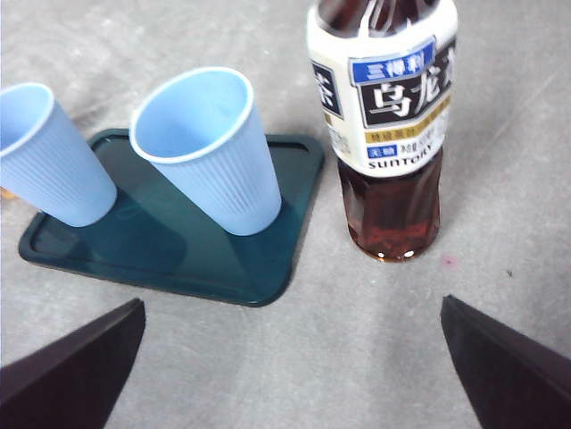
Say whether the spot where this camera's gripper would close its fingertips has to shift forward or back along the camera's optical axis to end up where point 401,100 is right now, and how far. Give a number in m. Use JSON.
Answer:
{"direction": "forward", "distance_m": 0.041}

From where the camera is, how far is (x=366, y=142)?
0.608 ft

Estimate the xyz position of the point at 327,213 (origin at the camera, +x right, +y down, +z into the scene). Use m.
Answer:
(0.028, 0.000, 0.317)

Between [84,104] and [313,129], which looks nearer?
[313,129]

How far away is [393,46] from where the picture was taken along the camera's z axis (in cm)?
14.8

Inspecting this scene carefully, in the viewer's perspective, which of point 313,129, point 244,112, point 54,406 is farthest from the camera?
point 313,129

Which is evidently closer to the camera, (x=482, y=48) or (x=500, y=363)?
(x=500, y=363)

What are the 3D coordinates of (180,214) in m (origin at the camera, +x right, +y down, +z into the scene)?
(-0.097, 0.001, 0.348)

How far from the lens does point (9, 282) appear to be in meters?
0.36

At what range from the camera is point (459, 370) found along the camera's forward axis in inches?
4.37

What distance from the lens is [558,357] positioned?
8.4 centimetres

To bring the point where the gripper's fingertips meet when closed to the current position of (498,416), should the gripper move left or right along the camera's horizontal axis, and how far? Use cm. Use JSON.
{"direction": "right", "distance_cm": 4.7}

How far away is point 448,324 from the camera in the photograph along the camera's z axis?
0.12m

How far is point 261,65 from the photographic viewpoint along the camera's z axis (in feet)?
1.45

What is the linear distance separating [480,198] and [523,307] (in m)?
0.08

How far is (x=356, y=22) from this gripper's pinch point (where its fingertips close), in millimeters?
106

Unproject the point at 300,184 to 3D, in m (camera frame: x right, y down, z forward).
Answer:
(0.006, -0.024, 0.332)

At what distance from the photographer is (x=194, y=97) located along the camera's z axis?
0.28 m

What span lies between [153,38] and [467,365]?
0.55 meters

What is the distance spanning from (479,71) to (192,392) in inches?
13.74

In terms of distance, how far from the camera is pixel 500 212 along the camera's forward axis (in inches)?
11.09

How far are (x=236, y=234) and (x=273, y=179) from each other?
5.6cm

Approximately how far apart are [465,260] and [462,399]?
8.6cm

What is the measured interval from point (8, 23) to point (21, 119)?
498mm

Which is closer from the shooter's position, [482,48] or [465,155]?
[465,155]

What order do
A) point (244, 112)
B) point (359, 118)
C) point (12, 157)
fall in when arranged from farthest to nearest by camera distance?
point (12, 157) > point (244, 112) > point (359, 118)

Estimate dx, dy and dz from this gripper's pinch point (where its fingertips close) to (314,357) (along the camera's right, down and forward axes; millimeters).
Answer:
(13, 63, 136)
